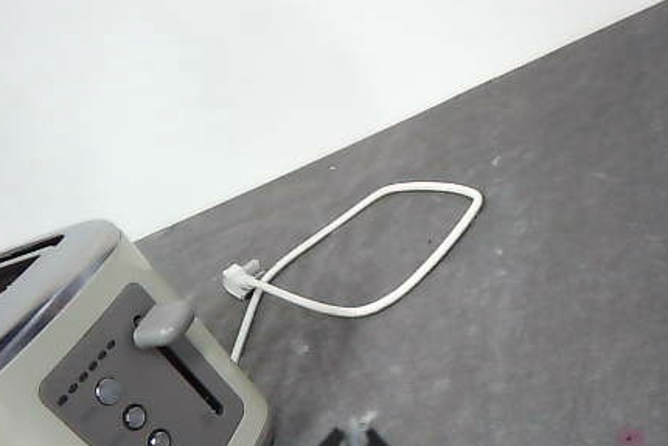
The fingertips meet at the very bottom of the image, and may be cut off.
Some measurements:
1. How long is a straight line from the fingertips to the toaster at (58, 420) (mm)? Reply in plain English.
The toaster at (58, 420) is 251 mm away.
2. Looking at the image, how far left or right of the fingertips is the button at (109, 389) (mm)? Reply in plain English.
About 129 mm left, I think.
3. Along the approach direction, how far must the gripper still advance to reach the button at (109, 389) (mm)? Reply in plain English.
About 202 mm, forward only.
